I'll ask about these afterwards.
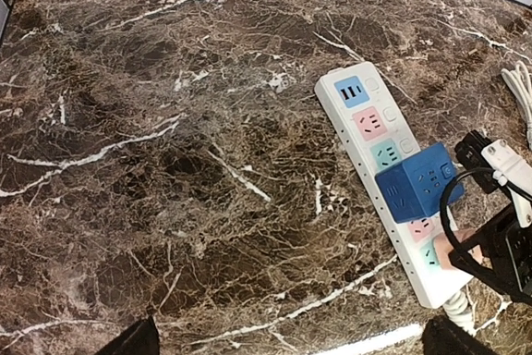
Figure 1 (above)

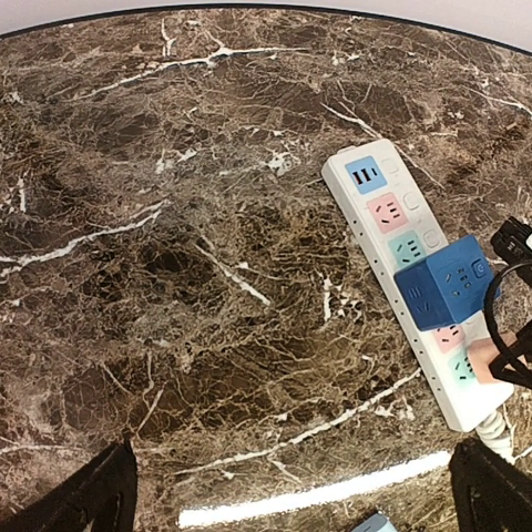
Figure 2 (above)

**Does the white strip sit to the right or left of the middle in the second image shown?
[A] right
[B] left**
A

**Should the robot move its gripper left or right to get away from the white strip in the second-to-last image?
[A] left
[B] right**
A

